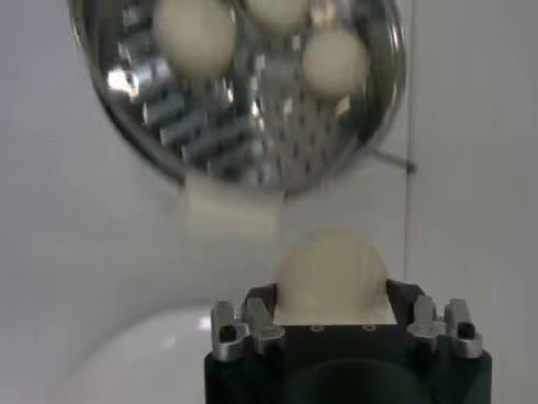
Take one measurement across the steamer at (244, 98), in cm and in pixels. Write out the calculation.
Physical size ≈ 26.9 cm
Opposite edges: (99, 98), (401, 98)
Apparent size = 401 − 99 = 302 px
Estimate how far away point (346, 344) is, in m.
0.151
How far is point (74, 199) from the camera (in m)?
0.435
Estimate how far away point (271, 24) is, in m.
0.385
